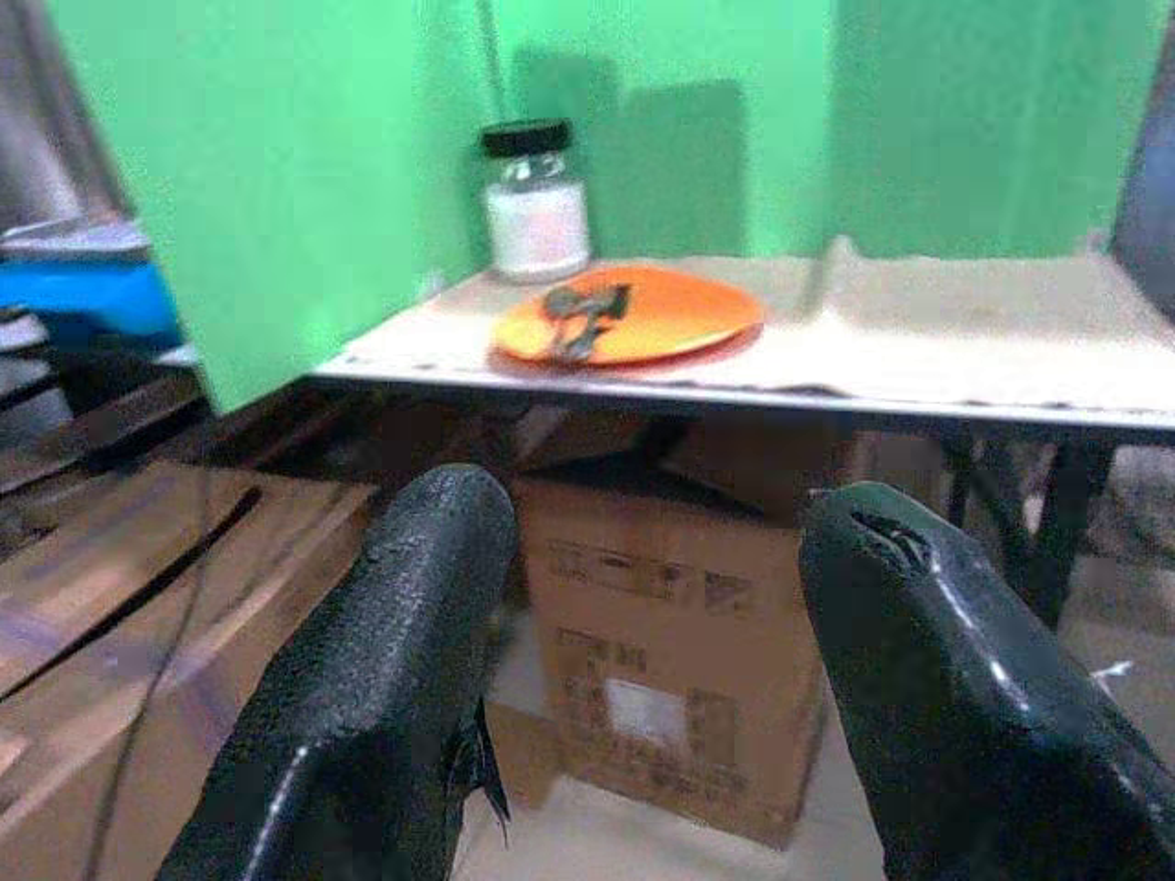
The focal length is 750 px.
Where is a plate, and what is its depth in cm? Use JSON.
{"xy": [630, 316], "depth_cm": 64.2}
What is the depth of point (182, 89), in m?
0.503
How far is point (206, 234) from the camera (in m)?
0.526
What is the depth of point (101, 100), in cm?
46.0
